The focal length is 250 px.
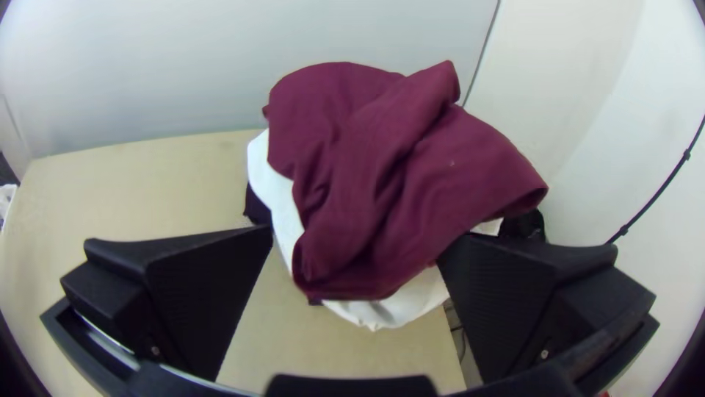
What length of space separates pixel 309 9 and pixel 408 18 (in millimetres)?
215

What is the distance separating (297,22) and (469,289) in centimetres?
53.3

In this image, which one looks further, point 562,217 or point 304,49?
point 562,217

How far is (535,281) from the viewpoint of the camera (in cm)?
4.4

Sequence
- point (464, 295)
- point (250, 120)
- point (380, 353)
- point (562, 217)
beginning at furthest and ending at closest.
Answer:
point (562, 217)
point (250, 120)
point (380, 353)
point (464, 295)

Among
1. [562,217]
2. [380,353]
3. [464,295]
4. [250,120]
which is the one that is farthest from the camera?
[562,217]

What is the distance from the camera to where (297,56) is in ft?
1.66

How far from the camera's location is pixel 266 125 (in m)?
0.62

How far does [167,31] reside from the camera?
37.8cm

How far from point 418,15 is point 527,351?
1.937ft

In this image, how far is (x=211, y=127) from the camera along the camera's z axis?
0.59 meters

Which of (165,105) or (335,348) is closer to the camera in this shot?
(335,348)

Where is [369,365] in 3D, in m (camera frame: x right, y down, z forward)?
(0.019, 0.229, 0.229)

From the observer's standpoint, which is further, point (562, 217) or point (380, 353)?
point (562, 217)

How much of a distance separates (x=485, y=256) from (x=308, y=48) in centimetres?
53.7

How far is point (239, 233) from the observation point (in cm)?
7.8

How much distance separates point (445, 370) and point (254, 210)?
31.2 centimetres

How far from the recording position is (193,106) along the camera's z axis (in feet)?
1.74

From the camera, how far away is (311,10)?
17.16 inches

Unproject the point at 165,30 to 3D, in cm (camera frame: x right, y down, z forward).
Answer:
(-41.1, -30.3, 37.4)

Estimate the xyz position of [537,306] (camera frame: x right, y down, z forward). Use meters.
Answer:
(0.044, 0.033, 0.041)

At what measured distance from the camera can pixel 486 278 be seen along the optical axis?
6.4 cm

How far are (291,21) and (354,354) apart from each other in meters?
0.57
